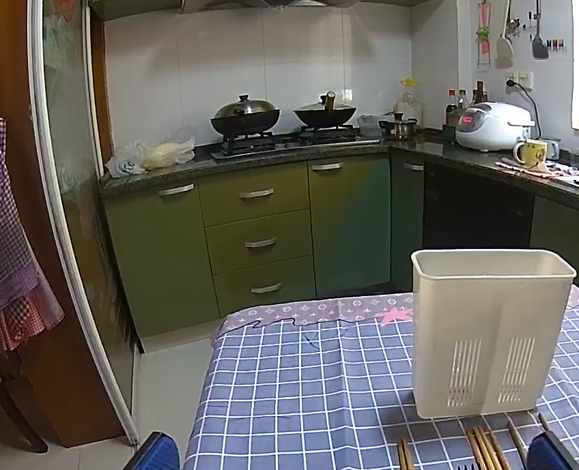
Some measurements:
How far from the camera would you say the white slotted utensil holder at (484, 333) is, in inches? 12.8
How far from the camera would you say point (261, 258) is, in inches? 73.9
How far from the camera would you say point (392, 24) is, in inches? 88.6
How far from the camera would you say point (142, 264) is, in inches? 68.2
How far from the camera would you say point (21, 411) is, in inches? 48.8
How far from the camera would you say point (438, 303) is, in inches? 12.7
